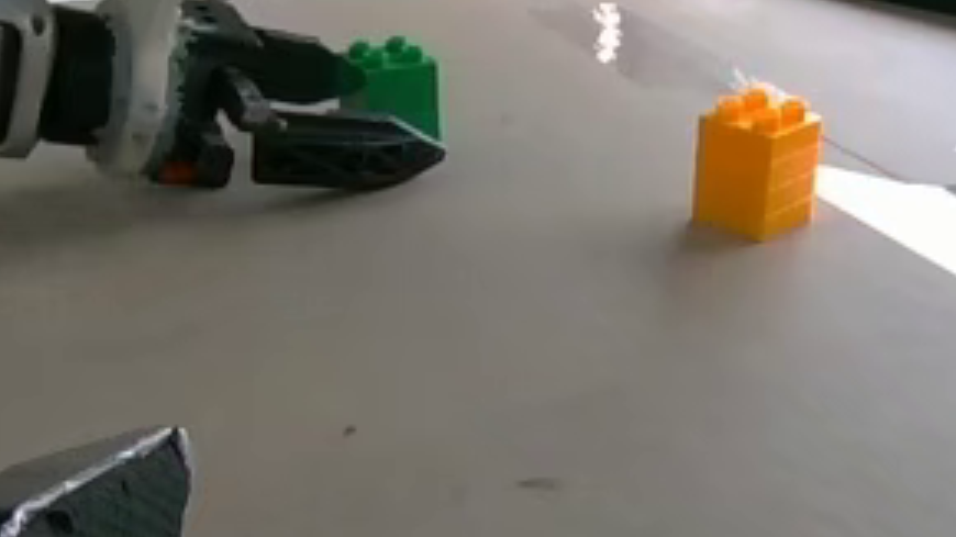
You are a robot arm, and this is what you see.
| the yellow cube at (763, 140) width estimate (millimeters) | 41 |
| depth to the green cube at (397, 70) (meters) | 0.484 |
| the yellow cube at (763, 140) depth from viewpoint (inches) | 16.9 |
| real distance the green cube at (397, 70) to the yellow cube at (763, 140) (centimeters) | 14.0 |
